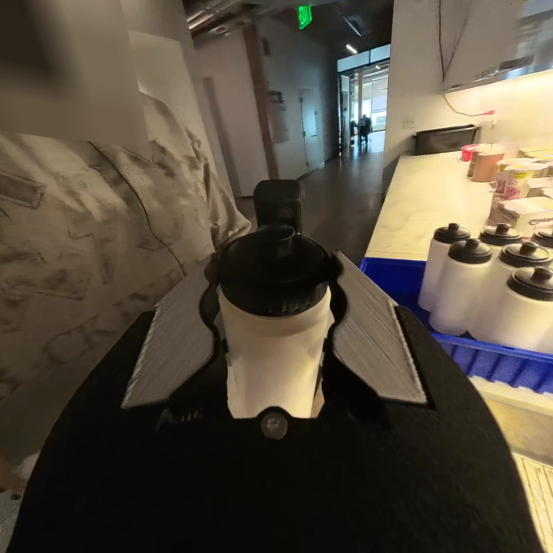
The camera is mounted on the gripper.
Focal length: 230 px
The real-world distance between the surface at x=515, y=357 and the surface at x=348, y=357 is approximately 19.8 inches.
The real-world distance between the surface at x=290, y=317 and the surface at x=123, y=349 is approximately 3.0 inches.
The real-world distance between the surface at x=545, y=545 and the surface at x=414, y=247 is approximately 29.5 inches.
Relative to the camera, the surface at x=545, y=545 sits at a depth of 14.8 inches.
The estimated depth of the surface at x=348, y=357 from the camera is 2.8 inches.
